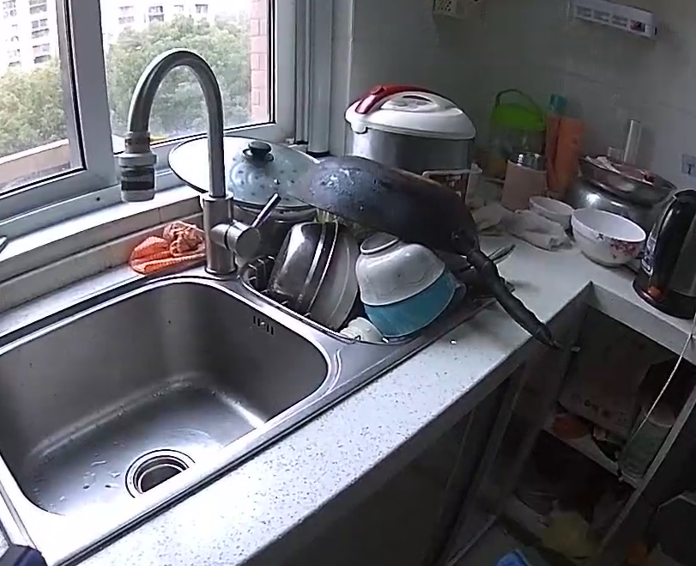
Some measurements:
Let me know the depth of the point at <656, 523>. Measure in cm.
10.8 cm
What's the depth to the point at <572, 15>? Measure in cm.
117.4 cm
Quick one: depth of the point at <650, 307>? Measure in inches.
33.3 in
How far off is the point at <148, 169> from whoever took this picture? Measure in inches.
21.3 in
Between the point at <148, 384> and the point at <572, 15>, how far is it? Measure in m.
1.341 m
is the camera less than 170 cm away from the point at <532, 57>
yes
